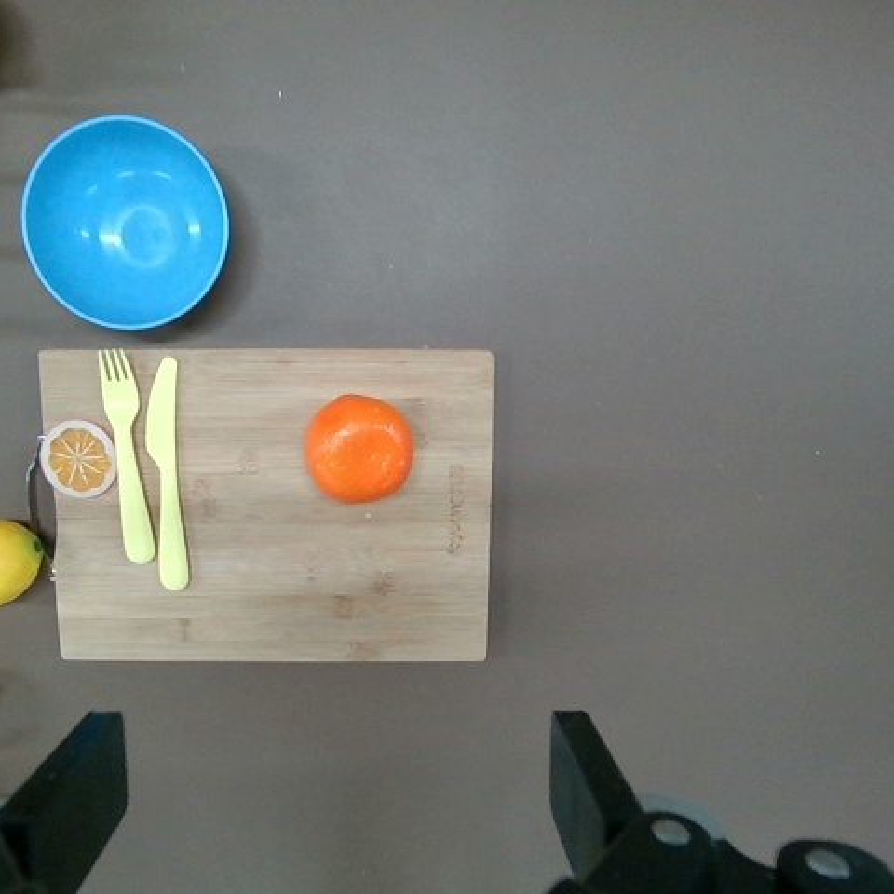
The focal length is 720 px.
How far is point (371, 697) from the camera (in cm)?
57.3
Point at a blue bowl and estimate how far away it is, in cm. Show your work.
Pixel: (125, 222)
Opposite edges: (125, 116), (125, 328)
Size in the image = 328 - 116 = 212 px
Physical size ≈ 13.5 cm
Depth = focal length × physical size / size in the image = 720 × 13.5 / 212 = 45.8 cm
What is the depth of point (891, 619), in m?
0.57
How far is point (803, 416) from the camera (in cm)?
54.3
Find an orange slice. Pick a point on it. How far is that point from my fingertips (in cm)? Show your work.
Where the fingertips would meet: at (340, 728), depth ≈ 16.4 cm
Orange slice: at (75, 447), depth ≈ 52.5 cm
Ahead = object depth - fingertip depth = 52.5 - 16.4 = 36.1 cm
Right of the fingertips ≈ -21.6 cm
Down from the fingertips ≈ -6.8 cm
Straight-line distance = √(ahead² + right² + down²) = √(36.1² + (-21.6)² + (-6.8)²) = 42.6 cm
